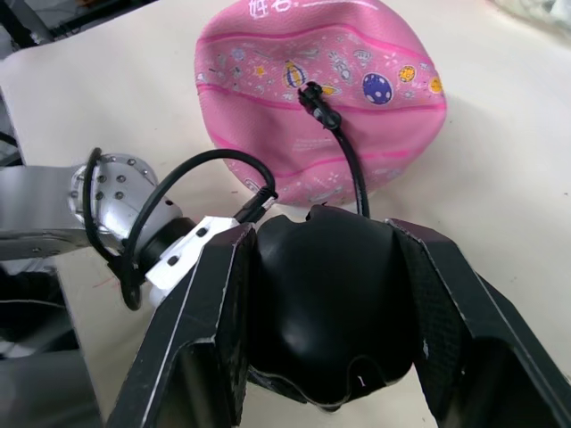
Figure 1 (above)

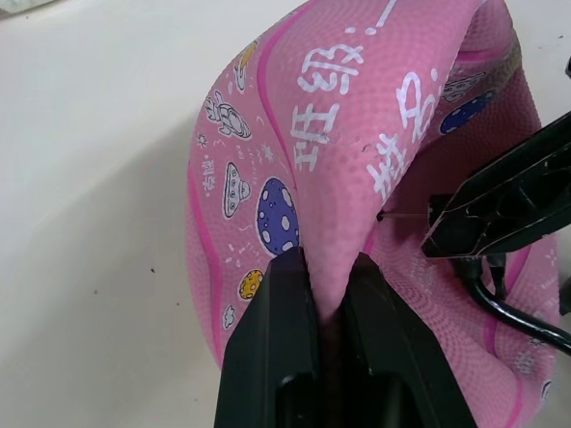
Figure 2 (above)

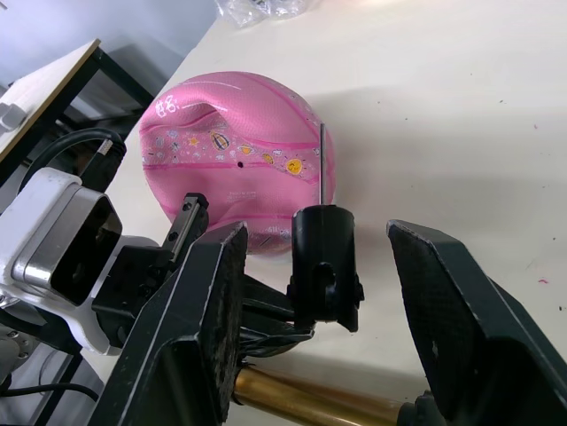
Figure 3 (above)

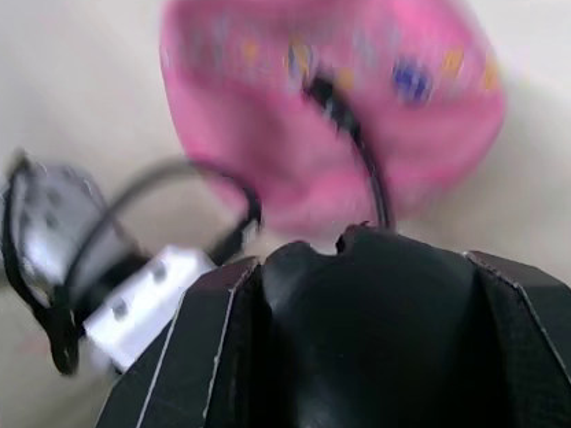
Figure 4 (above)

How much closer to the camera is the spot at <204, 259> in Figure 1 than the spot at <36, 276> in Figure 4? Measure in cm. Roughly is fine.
18
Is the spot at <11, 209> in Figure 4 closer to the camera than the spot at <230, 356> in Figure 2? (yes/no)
No.
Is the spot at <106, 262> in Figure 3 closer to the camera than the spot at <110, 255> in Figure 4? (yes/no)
Yes.
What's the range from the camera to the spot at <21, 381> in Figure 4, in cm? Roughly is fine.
31
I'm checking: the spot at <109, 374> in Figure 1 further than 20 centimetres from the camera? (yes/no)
Yes.
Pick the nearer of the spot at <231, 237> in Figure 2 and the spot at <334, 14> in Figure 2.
spot at <334, 14> in Figure 2
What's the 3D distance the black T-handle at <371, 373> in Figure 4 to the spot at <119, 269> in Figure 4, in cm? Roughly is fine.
19
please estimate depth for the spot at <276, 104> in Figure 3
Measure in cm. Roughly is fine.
25
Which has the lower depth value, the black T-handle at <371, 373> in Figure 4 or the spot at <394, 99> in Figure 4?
black T-handle at <371, 373> in Figure 4
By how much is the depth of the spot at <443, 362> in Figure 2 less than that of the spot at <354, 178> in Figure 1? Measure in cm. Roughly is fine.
17
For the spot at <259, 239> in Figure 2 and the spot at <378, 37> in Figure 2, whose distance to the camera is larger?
spot at <259, 239> in Figure 2
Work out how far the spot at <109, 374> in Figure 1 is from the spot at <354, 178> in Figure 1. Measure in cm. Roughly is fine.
22
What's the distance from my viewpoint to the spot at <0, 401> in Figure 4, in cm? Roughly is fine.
31
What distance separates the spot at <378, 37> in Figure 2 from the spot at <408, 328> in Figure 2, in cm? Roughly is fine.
6
